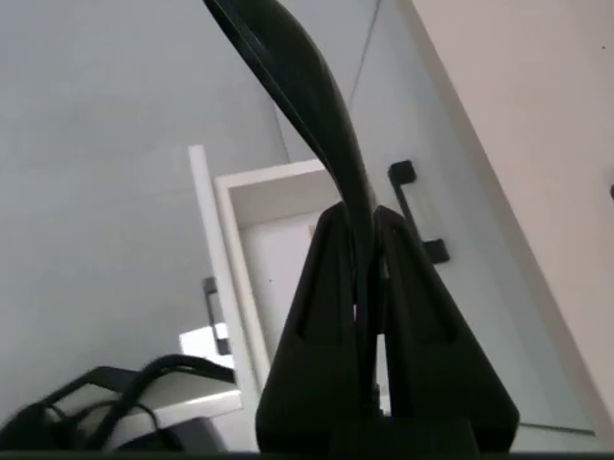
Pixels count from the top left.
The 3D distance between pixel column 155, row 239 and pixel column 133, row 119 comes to 13.6 in.
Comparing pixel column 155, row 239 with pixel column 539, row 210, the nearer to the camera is pixel column 539, row 210.
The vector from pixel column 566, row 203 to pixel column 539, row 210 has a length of 0.8 in.
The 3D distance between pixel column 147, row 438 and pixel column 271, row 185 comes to 17.6 in.
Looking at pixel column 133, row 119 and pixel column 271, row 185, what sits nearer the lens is pixel column 271, row 185.
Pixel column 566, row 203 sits 9.3 in from the camera.
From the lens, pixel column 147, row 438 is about 26.0 in away.
